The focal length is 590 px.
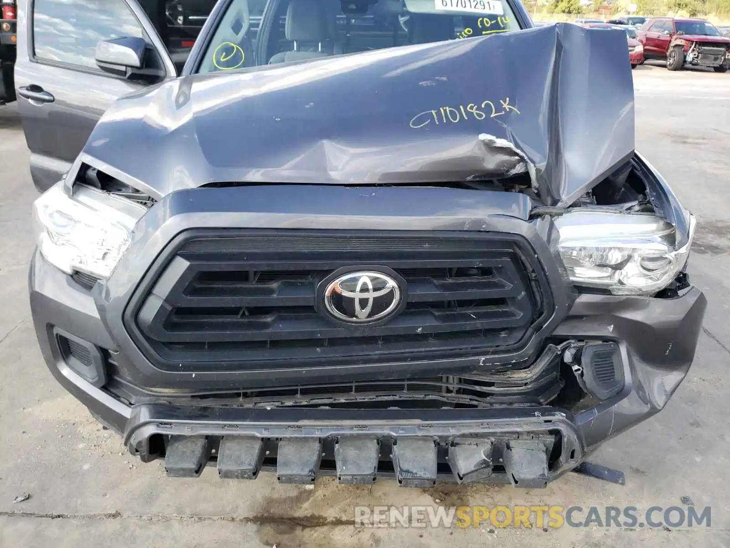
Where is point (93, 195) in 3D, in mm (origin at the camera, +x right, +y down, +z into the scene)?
(-876, -253, 1894)

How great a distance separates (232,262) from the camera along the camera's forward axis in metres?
1.61

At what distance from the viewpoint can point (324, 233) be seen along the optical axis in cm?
161

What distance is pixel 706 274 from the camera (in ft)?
14.4

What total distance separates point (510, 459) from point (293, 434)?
26.1 inches

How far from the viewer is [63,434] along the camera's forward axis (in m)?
2.63

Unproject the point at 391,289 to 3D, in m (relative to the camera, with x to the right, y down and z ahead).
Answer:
(0.07, 0.04, 1.68)

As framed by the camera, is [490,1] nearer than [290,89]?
No

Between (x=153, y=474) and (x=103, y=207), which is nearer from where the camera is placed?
(x=103, y=207)

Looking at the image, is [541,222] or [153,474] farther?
[153,474]

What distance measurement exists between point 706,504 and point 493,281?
1.47 metres

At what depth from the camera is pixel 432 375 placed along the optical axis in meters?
1.84

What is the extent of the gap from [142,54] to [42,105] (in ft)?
4.41

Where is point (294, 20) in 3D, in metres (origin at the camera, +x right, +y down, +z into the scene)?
(-0.36, -1.30, 3.01)

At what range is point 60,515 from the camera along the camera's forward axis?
2221 millimetres

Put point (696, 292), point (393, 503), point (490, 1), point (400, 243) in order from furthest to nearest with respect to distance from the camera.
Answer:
1. point (490, 1)
2. point (393, 503)
3. point (696, 292)
4. point (400, 243)

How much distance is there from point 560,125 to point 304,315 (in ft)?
3.68

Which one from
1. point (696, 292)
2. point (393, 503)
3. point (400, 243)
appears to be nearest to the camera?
point (400, 243)

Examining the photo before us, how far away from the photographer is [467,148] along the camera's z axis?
192 cm

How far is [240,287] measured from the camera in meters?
1.66

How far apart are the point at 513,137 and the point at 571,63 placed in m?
0.47

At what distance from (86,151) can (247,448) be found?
3.66ft

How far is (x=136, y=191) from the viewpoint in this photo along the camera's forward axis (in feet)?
6.37
